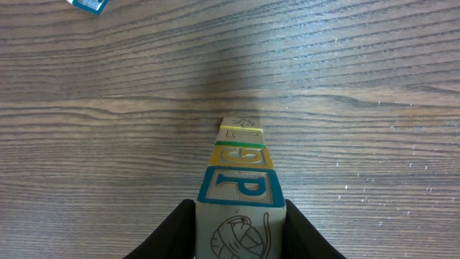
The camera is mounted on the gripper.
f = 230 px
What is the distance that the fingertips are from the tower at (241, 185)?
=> 0.6in
